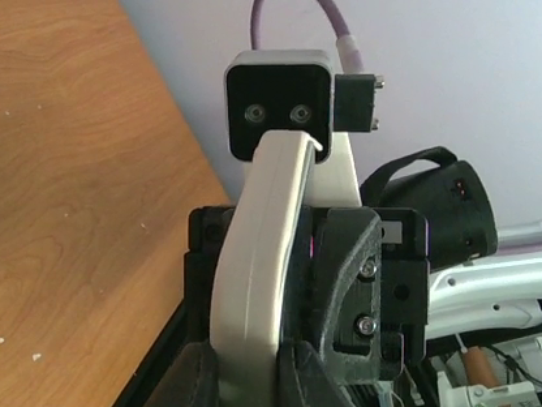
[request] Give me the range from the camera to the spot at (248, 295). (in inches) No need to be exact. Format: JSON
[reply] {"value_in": 3}
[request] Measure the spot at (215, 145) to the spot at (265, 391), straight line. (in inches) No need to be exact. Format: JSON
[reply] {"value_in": 28}
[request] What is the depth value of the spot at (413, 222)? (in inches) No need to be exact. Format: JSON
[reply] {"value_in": 9}
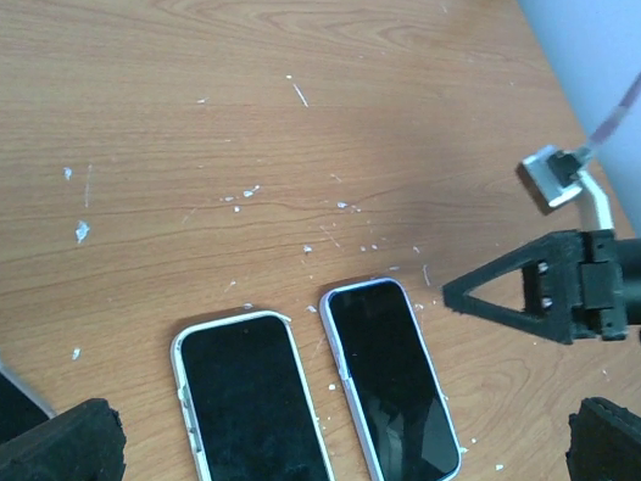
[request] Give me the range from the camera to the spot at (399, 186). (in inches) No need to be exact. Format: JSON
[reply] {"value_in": 17}
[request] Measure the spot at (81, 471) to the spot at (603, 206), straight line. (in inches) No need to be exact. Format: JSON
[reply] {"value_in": 12}
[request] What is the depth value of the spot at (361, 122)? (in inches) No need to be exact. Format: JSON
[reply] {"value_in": 18}
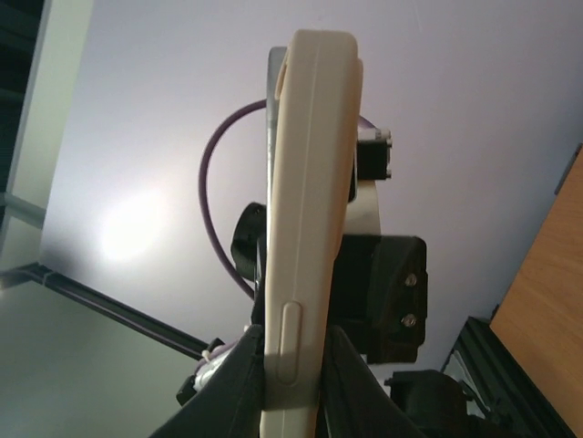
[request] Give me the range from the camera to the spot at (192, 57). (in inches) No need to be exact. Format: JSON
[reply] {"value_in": 27}
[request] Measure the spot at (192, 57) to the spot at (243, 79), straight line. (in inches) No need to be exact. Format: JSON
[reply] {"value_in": 5}
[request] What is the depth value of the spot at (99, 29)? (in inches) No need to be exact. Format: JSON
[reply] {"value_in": 29}
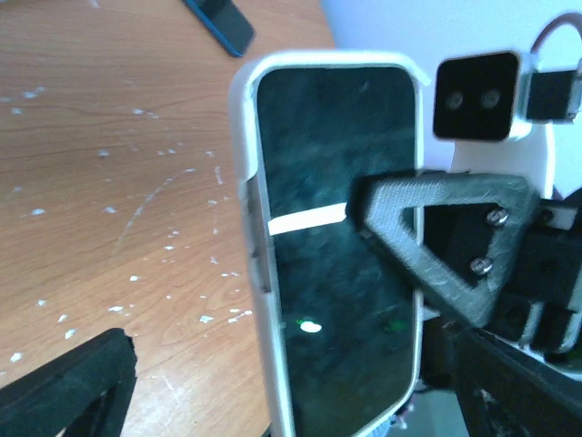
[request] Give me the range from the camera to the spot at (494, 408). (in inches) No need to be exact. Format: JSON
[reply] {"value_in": 3}
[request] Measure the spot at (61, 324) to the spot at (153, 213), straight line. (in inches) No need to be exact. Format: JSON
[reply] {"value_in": 4}
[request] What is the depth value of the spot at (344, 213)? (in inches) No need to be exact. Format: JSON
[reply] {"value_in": 5}
